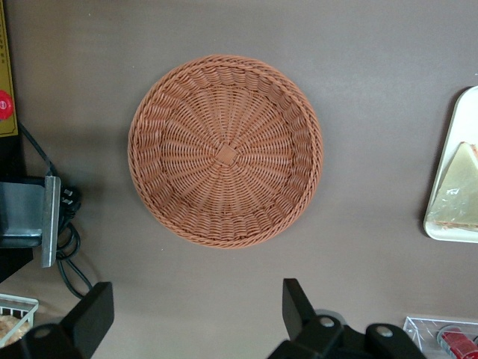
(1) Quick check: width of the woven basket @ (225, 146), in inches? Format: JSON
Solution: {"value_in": 11.4}
